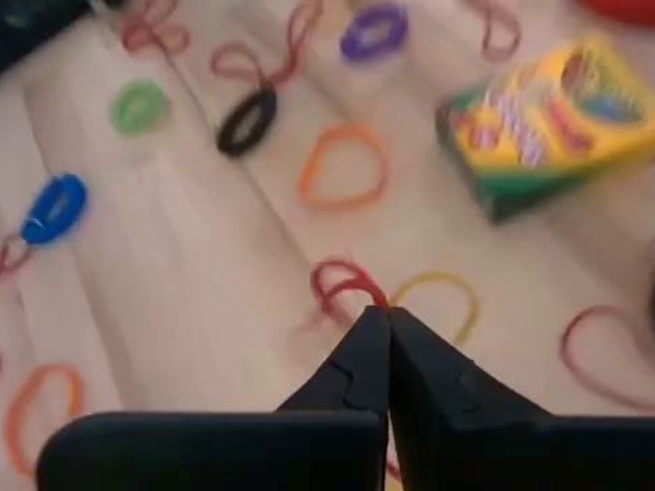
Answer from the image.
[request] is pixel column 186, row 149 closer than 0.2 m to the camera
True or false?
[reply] False.
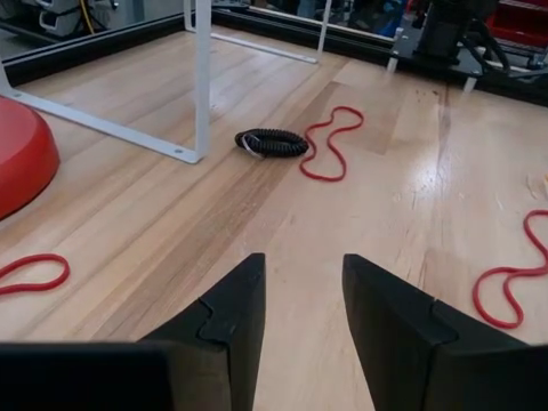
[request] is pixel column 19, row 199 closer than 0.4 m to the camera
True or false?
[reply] True.
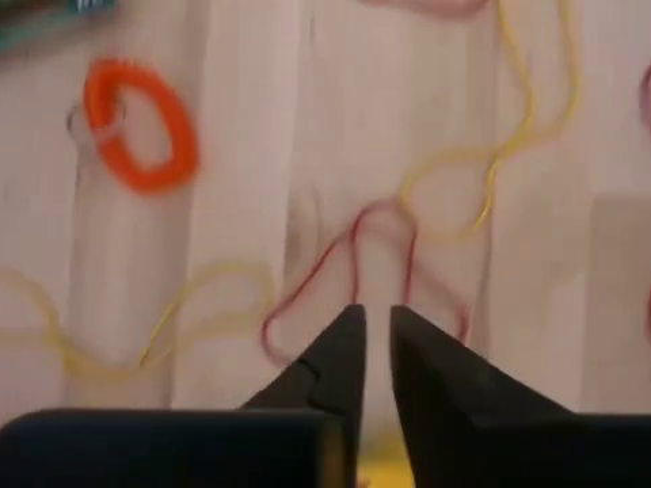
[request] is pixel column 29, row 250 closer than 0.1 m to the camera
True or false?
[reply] False.
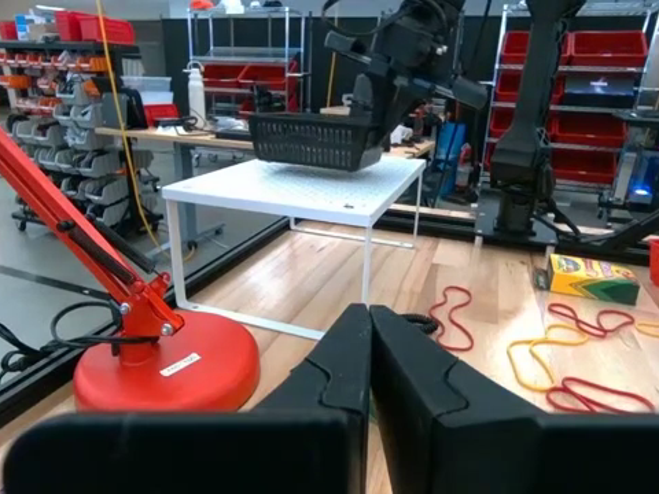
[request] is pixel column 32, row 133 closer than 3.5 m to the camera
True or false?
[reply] True.
